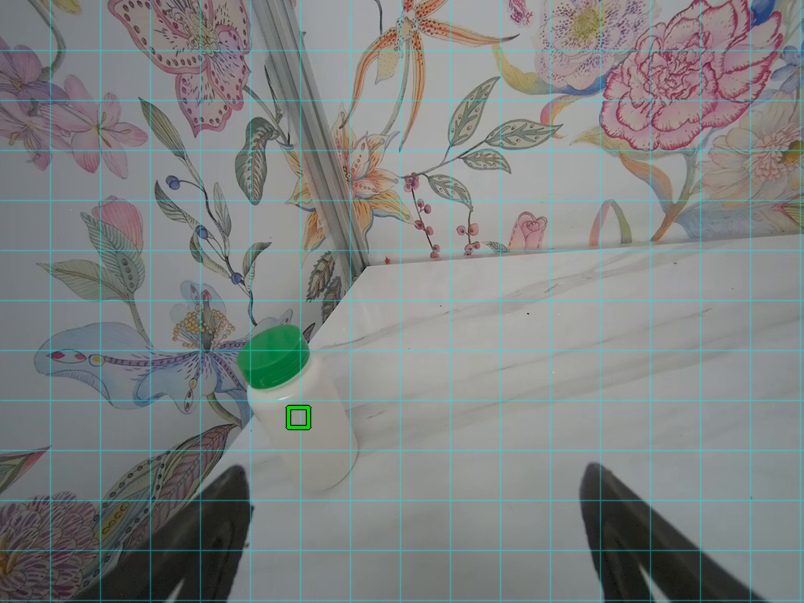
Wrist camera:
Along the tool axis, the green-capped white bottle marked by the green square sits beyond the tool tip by 9.2cm.
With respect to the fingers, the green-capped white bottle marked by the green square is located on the left.
